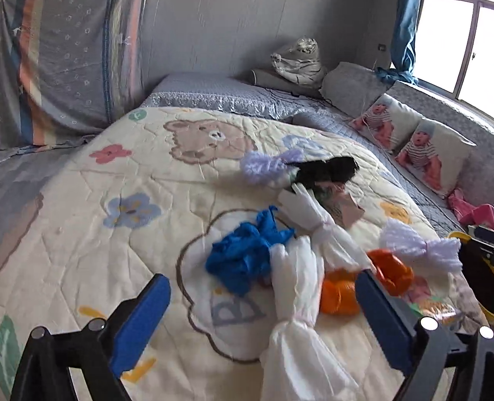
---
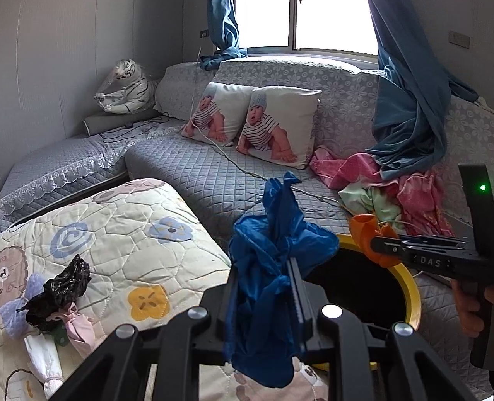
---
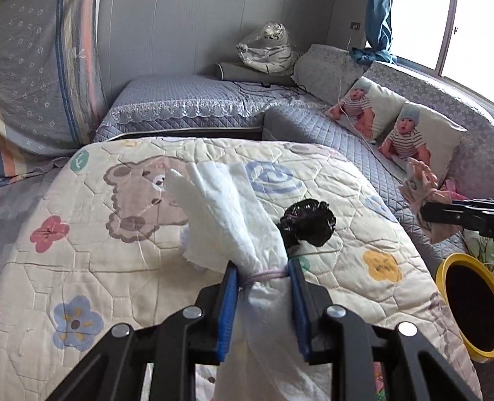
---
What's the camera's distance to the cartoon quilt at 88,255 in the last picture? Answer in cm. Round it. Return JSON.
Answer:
{"value_cm": 28}
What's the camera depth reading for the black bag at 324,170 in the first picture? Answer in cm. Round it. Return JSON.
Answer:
{"value_cm": 35}
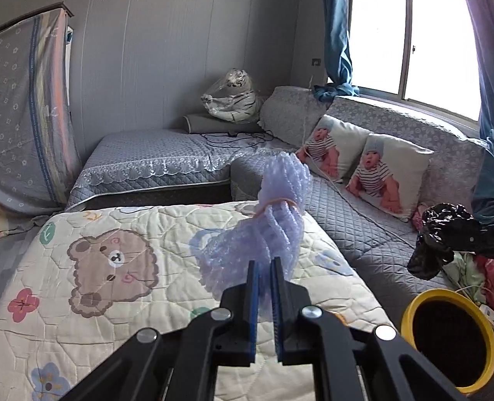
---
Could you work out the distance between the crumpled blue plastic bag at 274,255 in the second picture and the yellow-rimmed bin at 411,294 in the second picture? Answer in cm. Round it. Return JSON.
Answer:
{"value_cm": 35}
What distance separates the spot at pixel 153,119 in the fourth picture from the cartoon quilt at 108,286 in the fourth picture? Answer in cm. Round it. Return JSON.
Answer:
{"value_cm": 202}
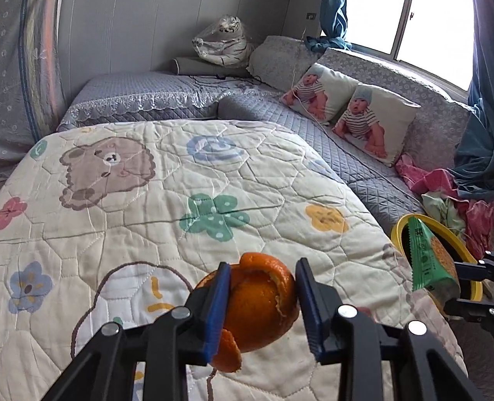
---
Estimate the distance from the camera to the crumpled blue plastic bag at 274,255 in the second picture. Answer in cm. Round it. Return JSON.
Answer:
{"value_cm": 12}
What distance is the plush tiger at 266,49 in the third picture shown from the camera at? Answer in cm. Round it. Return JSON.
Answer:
{"value_cm": 179}
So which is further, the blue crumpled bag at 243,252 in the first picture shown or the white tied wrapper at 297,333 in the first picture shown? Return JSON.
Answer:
{"value": "blue crumpled bag"}
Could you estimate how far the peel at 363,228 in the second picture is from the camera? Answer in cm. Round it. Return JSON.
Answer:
{"value_cm": 27}
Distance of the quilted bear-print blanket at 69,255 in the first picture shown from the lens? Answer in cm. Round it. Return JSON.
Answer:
{"value_cm": 21}
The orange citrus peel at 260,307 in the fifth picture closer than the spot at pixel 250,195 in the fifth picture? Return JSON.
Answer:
{"value": true}
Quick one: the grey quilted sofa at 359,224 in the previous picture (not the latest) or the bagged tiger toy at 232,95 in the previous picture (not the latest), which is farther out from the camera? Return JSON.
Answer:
{"value": "bagged tiger toy"}
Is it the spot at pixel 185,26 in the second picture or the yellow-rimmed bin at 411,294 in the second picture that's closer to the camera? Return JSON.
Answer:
{"value": "yellow-rimmed bin at 411,294 in the second picture"}
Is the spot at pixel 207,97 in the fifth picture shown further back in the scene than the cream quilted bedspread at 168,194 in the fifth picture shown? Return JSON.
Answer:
{"value": true}
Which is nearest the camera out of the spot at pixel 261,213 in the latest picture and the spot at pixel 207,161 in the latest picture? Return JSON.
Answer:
{"value": "spot at pixel 261,213 in the latest picture"}
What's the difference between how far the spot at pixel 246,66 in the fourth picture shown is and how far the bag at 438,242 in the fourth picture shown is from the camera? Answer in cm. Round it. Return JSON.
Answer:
{"value_cm": 195}
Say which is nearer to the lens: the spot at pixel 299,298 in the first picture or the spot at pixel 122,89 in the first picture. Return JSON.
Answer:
{"value": "spot at pixel 299,298 in the first picture"}
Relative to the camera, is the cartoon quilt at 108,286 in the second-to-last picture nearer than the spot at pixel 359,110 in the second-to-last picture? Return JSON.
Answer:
{"value": true}
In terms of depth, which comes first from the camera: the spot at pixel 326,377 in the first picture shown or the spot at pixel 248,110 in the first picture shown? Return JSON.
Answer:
{"value": "spot at pixel 326,377 in the first picture shown"}
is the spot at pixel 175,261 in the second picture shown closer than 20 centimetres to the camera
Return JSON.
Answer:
{"value": false}
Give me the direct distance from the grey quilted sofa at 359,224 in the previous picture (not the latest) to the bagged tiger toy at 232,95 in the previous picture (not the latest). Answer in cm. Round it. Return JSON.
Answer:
{"value_cm": 168}
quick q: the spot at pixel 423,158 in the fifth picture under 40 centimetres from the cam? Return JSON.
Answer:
{"value": false}
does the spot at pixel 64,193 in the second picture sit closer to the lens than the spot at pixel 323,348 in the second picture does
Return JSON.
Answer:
{"value": false}
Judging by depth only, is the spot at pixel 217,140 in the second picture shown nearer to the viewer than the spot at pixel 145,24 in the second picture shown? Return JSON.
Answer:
{"value": true}
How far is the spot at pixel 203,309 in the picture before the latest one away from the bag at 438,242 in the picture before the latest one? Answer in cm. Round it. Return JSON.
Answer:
{"value_cm": 33}
